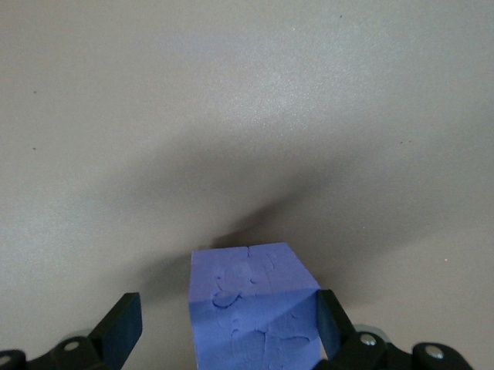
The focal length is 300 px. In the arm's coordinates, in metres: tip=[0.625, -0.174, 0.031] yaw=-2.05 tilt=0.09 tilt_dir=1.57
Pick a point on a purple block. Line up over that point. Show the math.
Purple block: at (255, 309)
Going straight down, the gripper lands at: (229, 294)
Offset right in the picture ≈ 0.016 m
Offset up in the picture ≈ 0.006 m, after correcting for the viewing angle (in raw pixels, the point is below the landing spot)
Picture right, in the arm's axes = (cos(yaw), sin(yaw)) = (cos(-2.05), sin(-2.05)) = (-0.461, -0.887)
Picture up, in the arm's axes = (-sin(yaw), cos(yaw)) = (0.887, -0.461)
Move = offset right * picture right + offset up * picture up = 0.016 * (-0.461, -0.887) + 0.006 * (0.887, -0.461) = (-0.002, -0.017) m
Target = tip + move = (0.625, -0.174) + (-0.002, -0.017) = (0.623, -0.191) m
Distance to move = sqrt((-0.002)^2 + (-0.017)^2) = 0.017 m
Lined up to begin with (within 0.02 m)? 0.017 < 0.02, so yes
